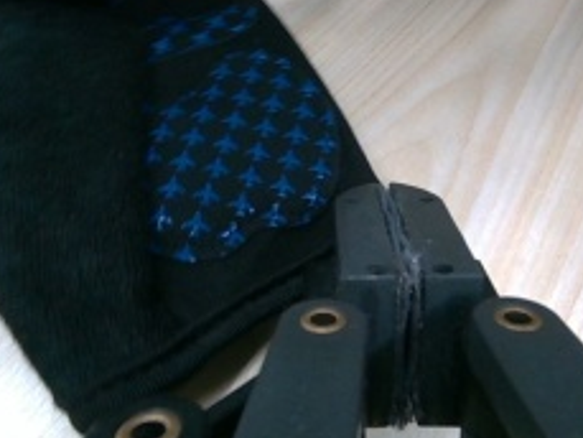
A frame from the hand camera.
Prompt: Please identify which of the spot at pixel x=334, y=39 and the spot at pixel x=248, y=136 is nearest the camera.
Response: The spot at pixel x=248, y=136

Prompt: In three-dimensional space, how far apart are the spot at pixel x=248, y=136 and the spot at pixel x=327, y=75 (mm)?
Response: About 35mm

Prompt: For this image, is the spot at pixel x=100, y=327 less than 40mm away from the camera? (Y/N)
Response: N

